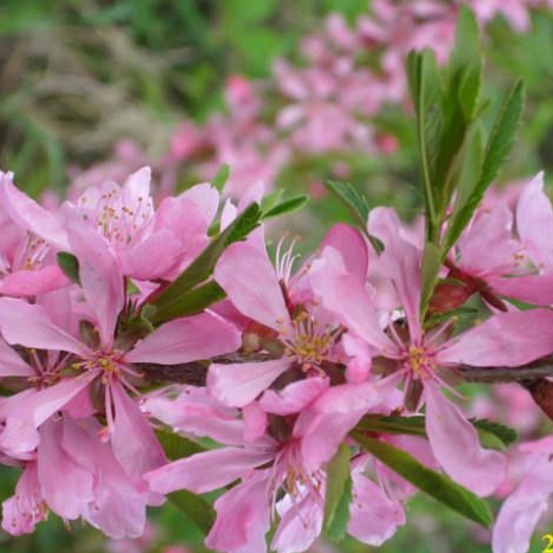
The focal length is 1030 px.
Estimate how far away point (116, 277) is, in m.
0.12
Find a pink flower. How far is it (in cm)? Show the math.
Location: (432, 347)
Edges: (330, 248), (503, 468)
Apparent size = √((503 − 330)² + (468 − 248)²) = 280 px
Actual size ≈ 3.1 cm
Depth = focal length × actual size / apparent size = 1030 × 3.1 / 280 = 11.4 cm
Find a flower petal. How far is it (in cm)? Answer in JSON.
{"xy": [506, 340], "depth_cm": 11.3}
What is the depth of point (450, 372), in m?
0.12
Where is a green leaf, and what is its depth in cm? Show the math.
Location: (460, 111)
Edges: (441, 216), (469, 12)
Apparent size = √((469 − 441)² + (216 − 12)²) = 206 px
Actual size ≈ 2.2 cm
Depth = focal length × actual size / apparent size = 1030 × 2.2 / 206 = 11.0 cm
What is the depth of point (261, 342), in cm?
12.0
